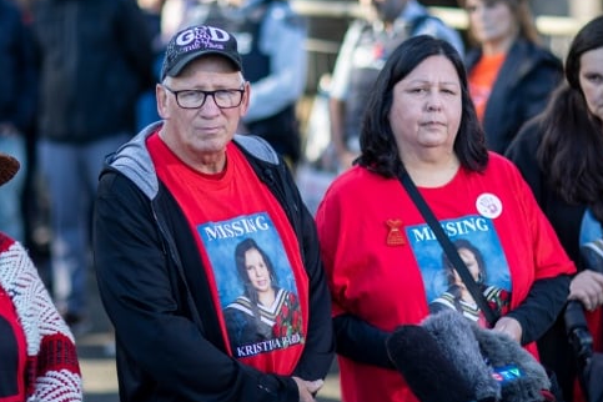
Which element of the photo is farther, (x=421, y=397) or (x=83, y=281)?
(x=83, y=281)

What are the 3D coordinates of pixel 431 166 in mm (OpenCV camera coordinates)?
(409, -108, 8009)

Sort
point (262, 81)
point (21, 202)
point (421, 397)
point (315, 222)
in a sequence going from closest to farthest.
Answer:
point (421, 397)
point (315, 222)
point (262, 81)
point (21, 202)

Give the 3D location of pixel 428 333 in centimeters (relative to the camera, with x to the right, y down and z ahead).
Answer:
(32, 34, 641)

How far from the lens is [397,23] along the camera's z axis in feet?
46.8

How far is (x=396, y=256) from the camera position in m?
7.75

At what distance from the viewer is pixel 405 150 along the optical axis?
8021 mm

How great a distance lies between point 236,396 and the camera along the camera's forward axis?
6922 mm

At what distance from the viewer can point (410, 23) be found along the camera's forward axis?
14.2m

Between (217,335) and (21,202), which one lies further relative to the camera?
(21,202)

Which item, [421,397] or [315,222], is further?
[315,222]

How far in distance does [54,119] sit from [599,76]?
25.2 feet

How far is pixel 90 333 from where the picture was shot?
1612 cm

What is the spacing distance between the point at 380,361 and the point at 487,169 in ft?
2.73

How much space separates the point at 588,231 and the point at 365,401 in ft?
4.56

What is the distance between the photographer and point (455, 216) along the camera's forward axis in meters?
7.86

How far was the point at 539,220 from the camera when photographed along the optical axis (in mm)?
8212

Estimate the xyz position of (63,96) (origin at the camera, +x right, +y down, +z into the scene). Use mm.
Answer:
(-1526, -667, 16208)

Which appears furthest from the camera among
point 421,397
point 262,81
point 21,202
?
point 21,202

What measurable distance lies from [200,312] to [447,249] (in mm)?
931

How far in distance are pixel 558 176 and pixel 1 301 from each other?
236 centimetres

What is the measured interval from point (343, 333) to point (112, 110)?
28.1 feet

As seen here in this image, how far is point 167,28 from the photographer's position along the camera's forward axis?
19.7 m
